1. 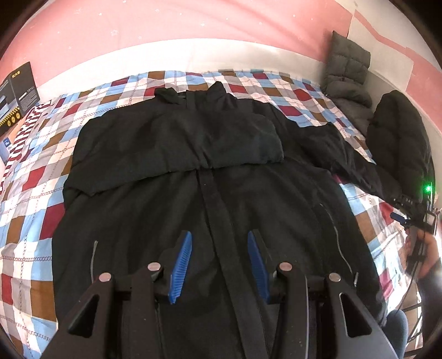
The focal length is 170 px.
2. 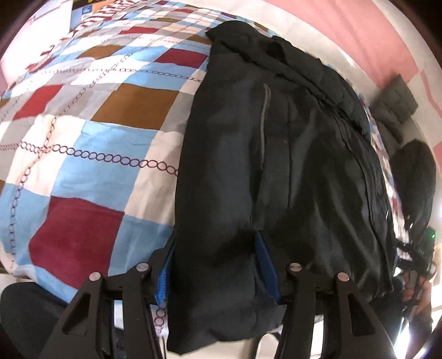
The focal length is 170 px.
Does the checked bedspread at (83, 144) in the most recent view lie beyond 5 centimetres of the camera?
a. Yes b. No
a
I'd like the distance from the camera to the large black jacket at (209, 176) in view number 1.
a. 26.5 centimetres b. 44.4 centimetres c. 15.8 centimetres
a
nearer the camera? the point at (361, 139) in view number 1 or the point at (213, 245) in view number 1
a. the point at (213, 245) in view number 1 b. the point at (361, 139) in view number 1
a
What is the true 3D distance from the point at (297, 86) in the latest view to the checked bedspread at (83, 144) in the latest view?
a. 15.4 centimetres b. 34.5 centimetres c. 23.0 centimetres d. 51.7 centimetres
b
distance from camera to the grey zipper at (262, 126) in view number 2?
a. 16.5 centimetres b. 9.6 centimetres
a
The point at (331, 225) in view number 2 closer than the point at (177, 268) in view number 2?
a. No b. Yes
a
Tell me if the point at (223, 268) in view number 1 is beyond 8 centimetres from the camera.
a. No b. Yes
b
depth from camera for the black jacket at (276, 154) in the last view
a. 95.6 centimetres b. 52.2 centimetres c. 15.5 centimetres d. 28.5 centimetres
c
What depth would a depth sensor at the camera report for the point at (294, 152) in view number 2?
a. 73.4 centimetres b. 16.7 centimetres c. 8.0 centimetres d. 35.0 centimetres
b
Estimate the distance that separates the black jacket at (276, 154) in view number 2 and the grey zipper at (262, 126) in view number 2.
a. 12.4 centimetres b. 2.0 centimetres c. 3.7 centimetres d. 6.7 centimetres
c
